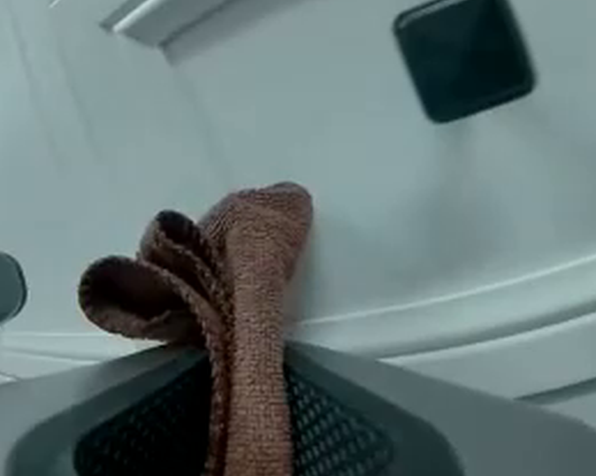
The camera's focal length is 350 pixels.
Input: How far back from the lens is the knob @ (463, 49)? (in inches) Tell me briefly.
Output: The camera sees the knob @ (463, 49) at a depth of 2.9 inches.
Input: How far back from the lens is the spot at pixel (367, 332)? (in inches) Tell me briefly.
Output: The camera sees the spot at pixel (367, 332) at a depth of 5.2 inches.
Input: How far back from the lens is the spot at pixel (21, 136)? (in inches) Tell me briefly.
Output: The camera sees the spot at pixel (21, 136) at a depth of 6.2 inches.
